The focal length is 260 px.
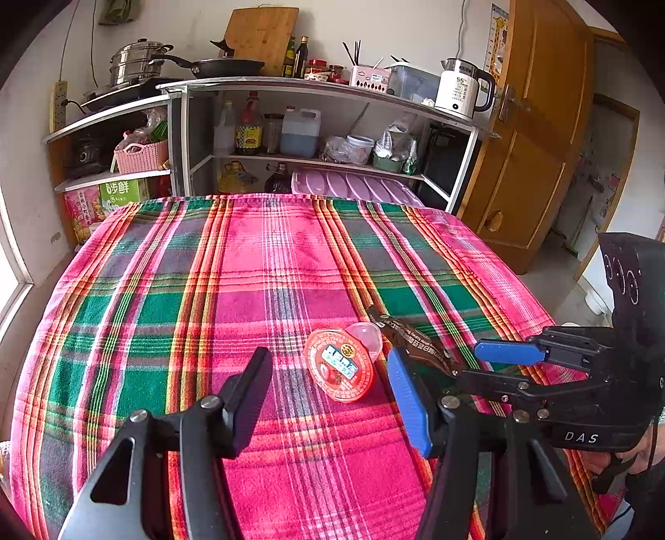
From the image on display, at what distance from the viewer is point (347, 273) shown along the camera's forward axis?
24.4 cm

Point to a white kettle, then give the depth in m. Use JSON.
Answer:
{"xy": [459, 89], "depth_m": 0.589}

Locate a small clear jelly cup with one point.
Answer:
[339,366]

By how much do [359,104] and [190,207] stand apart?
1.071 meters

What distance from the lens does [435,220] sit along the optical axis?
1.263ft

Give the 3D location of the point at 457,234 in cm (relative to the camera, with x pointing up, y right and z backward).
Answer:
(8.4, 20.8, -37.1)

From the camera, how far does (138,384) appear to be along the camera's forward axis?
4.89 inches

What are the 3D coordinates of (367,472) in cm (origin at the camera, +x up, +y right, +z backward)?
(-10.4, 2.1, -11.4)

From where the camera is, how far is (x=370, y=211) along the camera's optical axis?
1.185 feet

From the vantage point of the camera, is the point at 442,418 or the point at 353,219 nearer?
the point at 442,418

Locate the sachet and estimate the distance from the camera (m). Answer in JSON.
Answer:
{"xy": [409, 337], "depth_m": 0.183}

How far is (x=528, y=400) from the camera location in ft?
0.315

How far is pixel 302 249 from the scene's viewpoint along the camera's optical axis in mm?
261

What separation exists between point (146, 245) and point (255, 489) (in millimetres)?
257

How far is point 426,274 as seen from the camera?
0.871ft

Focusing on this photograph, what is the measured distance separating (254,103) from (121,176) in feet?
1.940

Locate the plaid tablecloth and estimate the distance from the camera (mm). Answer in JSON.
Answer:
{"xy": [266, 265], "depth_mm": 234}

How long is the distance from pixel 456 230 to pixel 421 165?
3.088ft

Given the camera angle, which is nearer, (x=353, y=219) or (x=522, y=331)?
(x=522, y=331)

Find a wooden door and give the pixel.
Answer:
(531, 137)

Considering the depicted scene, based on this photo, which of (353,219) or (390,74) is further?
(390,74)

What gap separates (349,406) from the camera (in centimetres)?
14.6
